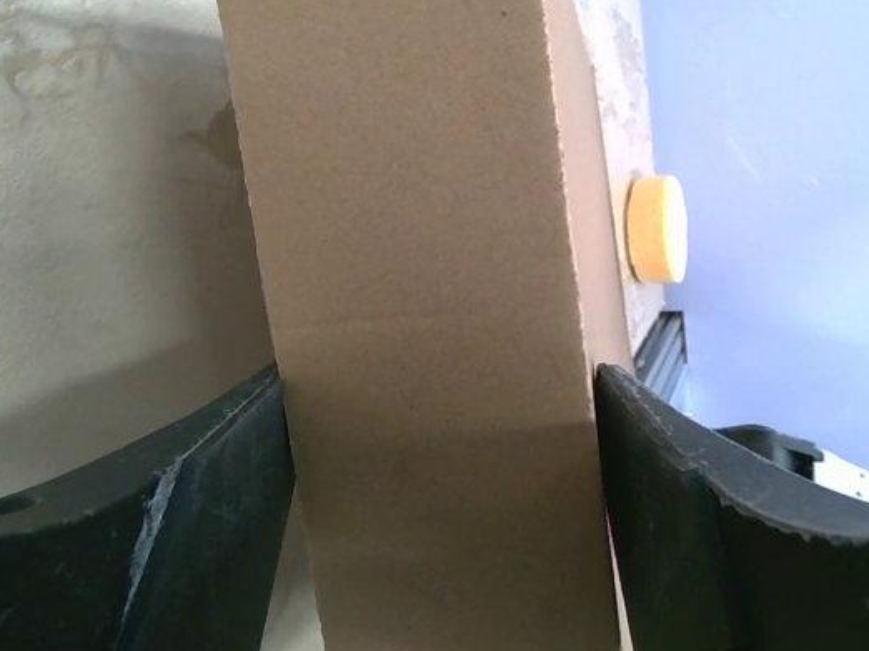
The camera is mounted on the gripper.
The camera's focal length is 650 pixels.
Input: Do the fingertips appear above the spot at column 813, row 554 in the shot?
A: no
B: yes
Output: B: yes
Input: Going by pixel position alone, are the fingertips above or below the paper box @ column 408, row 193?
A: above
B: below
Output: B: below
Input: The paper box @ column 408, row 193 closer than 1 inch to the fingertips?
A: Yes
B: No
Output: B: No
